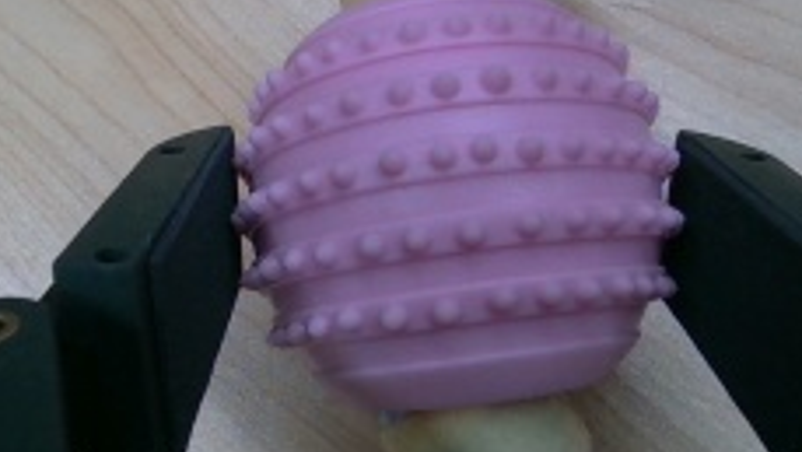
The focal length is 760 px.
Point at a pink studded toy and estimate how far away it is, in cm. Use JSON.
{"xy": [457, 218], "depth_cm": 7.1}
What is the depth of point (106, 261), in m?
0.070
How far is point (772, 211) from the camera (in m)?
0.076
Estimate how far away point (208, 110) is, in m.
0.140
